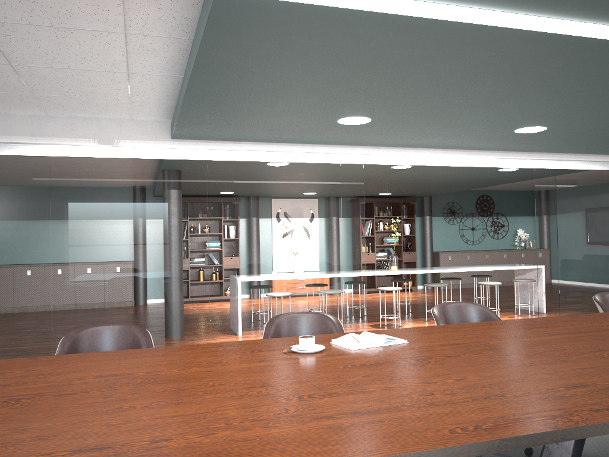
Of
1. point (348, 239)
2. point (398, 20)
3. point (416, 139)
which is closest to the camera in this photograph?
point (398, 20)

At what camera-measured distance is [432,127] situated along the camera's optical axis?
4.23 meters

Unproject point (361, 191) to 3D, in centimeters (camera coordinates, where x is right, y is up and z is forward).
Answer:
(55, 36, 513)

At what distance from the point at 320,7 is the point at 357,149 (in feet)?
10.1

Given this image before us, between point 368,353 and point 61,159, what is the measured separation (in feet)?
11.0

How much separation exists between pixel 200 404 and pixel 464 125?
338cm

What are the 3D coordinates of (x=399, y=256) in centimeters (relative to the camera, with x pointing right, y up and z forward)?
(203, -61, 1131)

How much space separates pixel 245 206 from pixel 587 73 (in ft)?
9.47

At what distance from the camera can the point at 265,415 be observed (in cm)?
136

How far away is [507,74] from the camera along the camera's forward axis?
287 cm

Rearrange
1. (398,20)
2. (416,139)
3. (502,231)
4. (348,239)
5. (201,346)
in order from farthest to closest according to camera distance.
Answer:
(502,231), (348,239), (416,139), (201,346), (398,20)

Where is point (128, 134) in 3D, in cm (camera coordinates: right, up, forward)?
(-147, 78, 440)

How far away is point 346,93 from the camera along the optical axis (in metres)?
3.18

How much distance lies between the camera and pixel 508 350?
6.82 ft

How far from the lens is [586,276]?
5.91 metres

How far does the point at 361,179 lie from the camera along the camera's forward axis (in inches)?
202

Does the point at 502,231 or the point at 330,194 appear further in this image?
the point at 502,231

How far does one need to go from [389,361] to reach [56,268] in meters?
3.32

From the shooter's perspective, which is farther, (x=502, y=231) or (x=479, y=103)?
(x=502, y=231)

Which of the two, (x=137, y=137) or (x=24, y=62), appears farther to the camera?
(x=137, y=137)

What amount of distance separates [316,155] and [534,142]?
2.08 meters

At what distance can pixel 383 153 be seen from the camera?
201 inches

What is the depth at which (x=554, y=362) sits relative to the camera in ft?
6.11
